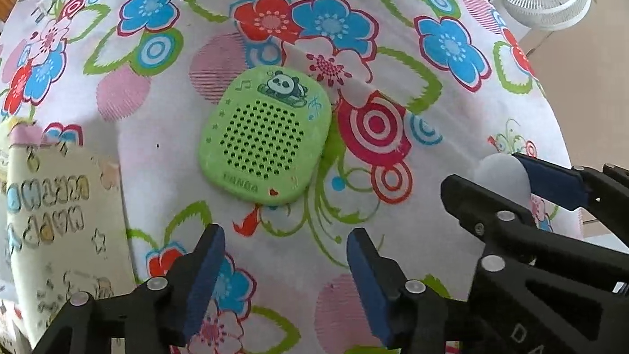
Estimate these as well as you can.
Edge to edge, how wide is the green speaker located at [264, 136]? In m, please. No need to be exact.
0.07 metres
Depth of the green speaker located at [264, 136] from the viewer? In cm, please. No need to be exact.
17 centimetres
